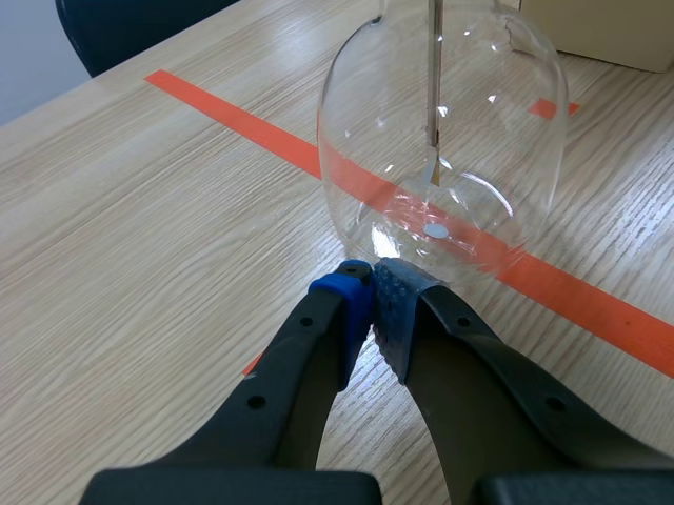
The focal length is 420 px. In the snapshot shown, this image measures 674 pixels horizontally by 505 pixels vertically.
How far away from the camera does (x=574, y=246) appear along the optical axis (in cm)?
17.9

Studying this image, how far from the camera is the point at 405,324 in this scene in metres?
0.10

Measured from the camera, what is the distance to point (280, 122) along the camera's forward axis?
287 millimetres

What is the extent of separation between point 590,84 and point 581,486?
27.4cm

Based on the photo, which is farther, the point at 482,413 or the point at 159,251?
the point at 159,251

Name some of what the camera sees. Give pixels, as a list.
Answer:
- electroscope [437,146]

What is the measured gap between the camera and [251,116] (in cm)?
29.9

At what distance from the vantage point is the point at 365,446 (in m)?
0.14

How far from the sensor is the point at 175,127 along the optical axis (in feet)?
1.02

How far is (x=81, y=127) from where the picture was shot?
1.116 feet

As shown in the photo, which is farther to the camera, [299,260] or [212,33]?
[212,33]

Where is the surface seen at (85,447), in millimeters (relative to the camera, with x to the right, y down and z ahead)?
(-102, 75, 164)

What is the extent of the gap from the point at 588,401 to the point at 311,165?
0.18 metres

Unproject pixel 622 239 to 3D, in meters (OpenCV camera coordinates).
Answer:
(0.123, -0.009, 0.177)

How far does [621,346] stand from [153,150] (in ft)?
0.98

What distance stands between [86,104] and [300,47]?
19.8 cm

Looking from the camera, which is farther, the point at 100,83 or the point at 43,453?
the point at 100,83

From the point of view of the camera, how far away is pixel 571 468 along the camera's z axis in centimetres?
5.5
